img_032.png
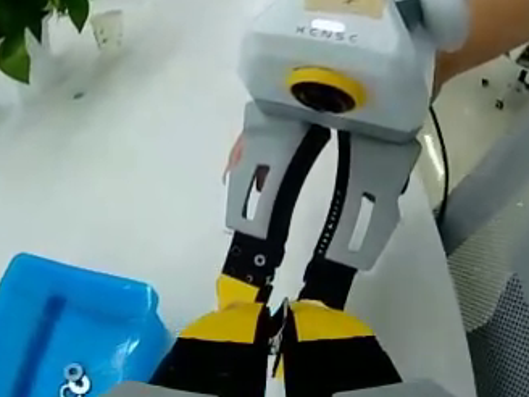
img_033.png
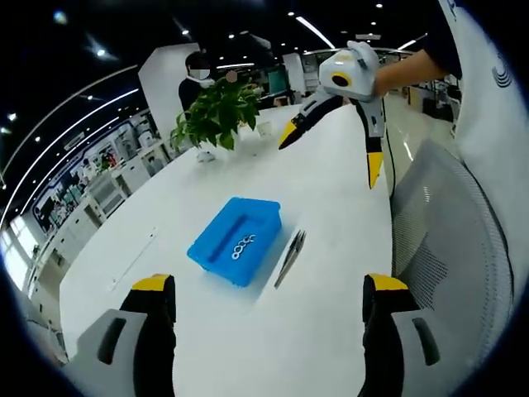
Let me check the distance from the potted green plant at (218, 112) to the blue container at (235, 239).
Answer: around 16.8 inches
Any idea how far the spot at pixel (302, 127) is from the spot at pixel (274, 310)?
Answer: around 11.4 inches
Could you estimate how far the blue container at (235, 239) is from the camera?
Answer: around 14.0 inches
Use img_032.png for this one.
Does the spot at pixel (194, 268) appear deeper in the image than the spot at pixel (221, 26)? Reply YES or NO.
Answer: NO
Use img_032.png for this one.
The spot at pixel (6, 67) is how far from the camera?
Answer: around 13.9 inches
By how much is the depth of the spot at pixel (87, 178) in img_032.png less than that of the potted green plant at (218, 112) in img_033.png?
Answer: 7.1 inches
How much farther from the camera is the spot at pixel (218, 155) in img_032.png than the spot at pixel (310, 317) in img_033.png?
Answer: 6.8 inches
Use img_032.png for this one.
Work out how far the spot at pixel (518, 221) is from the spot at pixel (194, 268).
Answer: around 10.9 inches
